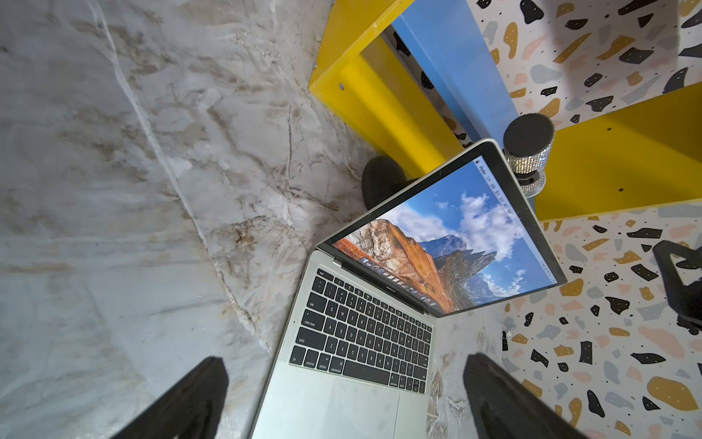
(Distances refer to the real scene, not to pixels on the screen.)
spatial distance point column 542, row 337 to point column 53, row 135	98.0 cm
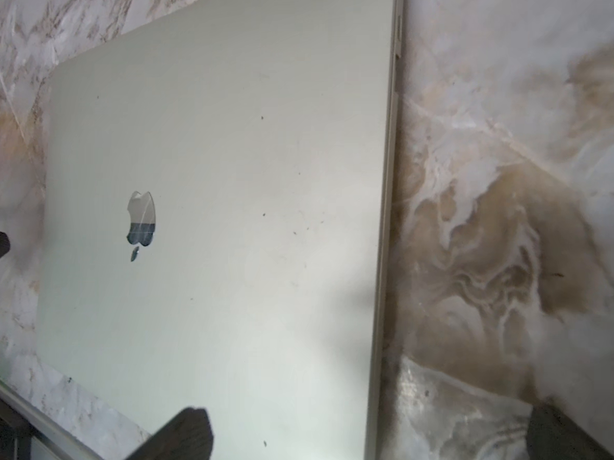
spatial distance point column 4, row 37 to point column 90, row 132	29.0 cm
